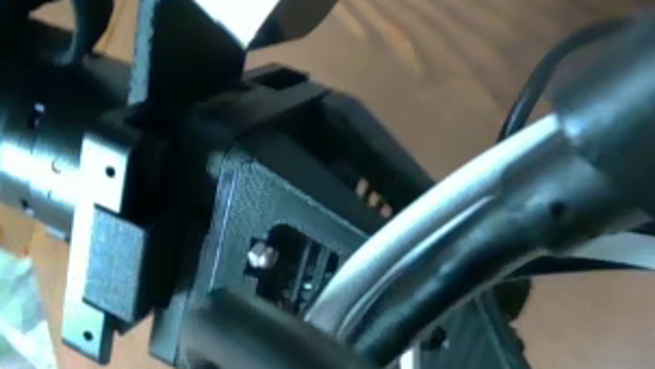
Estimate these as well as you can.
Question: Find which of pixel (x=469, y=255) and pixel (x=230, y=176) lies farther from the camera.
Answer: Pixel (x=230, y=176)

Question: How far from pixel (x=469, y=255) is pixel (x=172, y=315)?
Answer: 10.9 centimetres

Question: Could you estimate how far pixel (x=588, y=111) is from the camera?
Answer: 6.8 centimetres

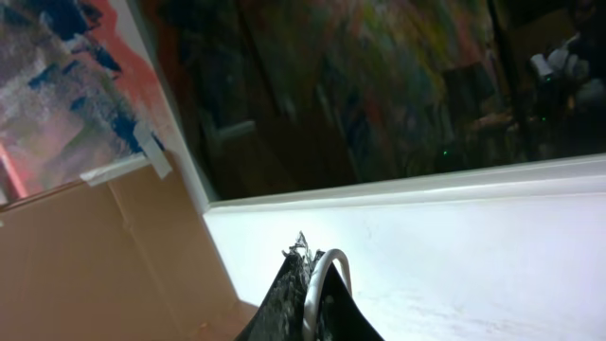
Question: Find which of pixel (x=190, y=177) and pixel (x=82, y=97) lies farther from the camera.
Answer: Pixel (x=190, y=177)

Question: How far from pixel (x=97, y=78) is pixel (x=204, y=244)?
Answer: 63.7 centimetres

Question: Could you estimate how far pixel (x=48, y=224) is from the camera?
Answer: 82.2 centimetres

